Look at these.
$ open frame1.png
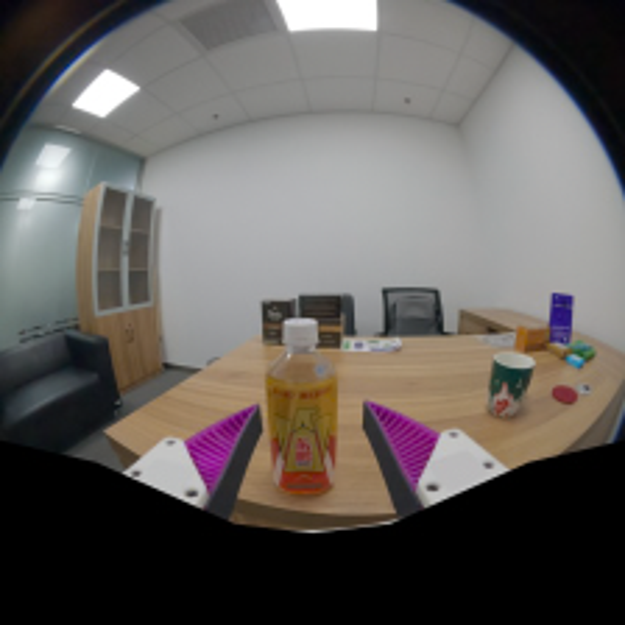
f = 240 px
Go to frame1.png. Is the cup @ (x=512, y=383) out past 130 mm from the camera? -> yes
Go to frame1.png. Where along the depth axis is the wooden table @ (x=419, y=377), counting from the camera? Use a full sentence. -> The wooden table @ (x=419, y=377) appears at a camera distance of 496 mm.
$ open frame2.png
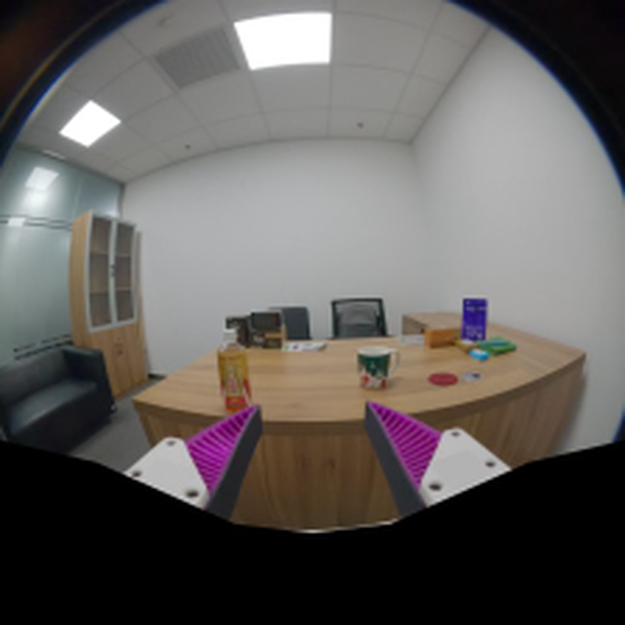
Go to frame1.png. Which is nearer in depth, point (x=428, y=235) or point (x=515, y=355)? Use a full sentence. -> Of point (x=428, y=235) and point (x=515, y=355), the one in front from the camera's view is point (x=515, y=355).
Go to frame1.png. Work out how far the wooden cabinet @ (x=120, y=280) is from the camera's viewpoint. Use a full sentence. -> The range from the camera to the wooden cabinet @ (x=120, y=280) is 1593 mm.
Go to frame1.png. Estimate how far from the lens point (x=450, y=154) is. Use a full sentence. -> The distance from the camera to point (x=450, y=154) comes out to 1643 mm.
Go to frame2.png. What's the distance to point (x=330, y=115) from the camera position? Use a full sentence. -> Measured from the camera, point (x=330, y=115) is 1673 mm away.
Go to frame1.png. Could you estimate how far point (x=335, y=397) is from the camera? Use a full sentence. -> Looking through the camera, point (x=335, y=397) is about 197 mm away.
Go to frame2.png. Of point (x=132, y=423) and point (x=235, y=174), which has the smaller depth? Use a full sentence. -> Of point (x=132, y=423) and point (x=235, y=174), the camera is closer to point (x=132, y=423).
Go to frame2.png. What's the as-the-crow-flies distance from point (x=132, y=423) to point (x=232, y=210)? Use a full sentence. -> The vector from point (x=132, y=423) to point (x=232, y=210) has a length of 2116 mm.
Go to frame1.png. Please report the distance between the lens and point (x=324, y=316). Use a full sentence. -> The range from the camera to point (x=324, y=316) is 744 mm.
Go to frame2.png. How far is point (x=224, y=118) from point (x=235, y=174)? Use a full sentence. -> The vector from point (x=224, y=118) to point (x=235, y=174) has a length of 664 mm.
